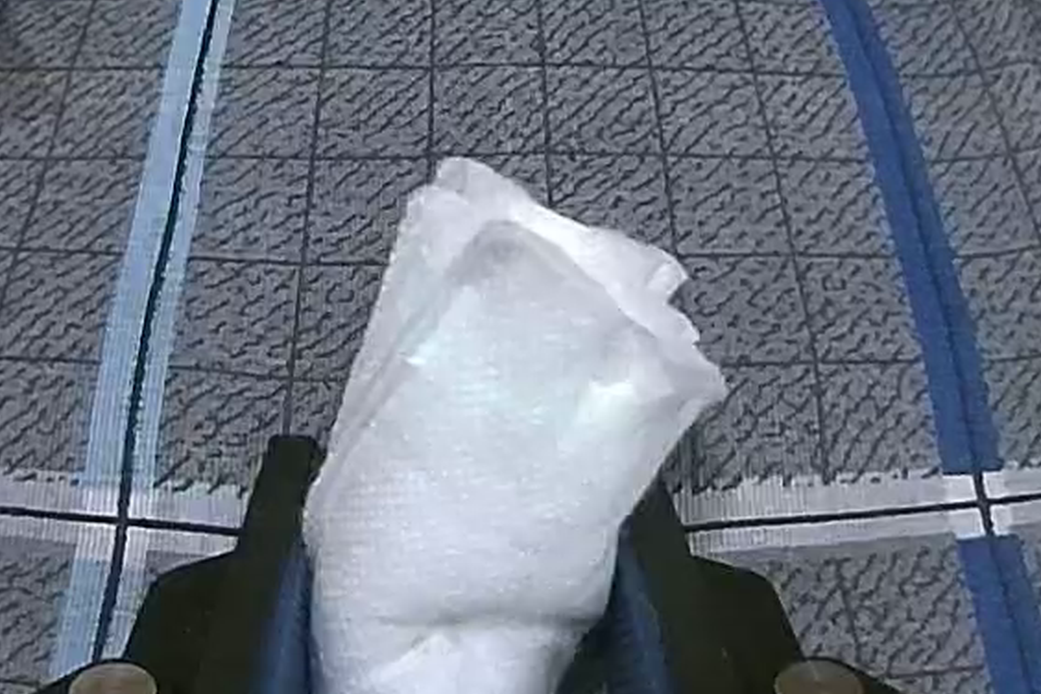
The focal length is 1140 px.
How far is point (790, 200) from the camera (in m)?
0.15
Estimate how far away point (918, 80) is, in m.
0.17
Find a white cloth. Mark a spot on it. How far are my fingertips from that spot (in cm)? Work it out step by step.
Where the fingertips would meet: pixel (462, 501), depth ≈ 12.9 cm
White cloth: pixel (523, 388), depth ≈ 9.4 cm
Forward = object depth − fingertip depth = 9.4 − 12.9 = -3.5 cm
Right of the fingertips ≈ 0.5 cm
Down from the fingertips ≈ -2.0 cm
Straight-line distance = √(forward² + right² + down²) = √((-3.5)² + 0.5² + (-2.0)²) = 4.1 cm
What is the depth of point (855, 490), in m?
0.12
